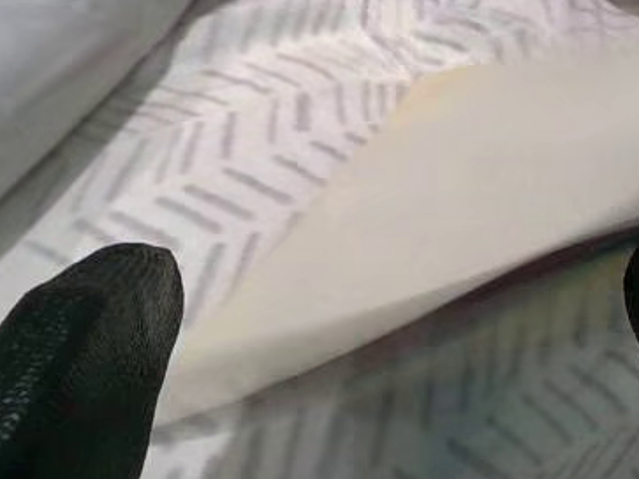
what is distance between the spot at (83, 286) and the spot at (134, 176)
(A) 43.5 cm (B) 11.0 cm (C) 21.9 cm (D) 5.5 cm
(C) 21.9 cm
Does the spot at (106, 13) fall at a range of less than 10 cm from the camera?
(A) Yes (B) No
(B) No
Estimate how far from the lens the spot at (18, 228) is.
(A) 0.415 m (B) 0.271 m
(B) 0.271 m
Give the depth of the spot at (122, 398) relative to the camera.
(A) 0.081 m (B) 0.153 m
(A) 0.081 m
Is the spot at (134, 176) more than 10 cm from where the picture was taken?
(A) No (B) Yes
(B) Yes
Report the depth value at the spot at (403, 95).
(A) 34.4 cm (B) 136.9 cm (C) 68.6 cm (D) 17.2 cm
(A) 34.4 cm
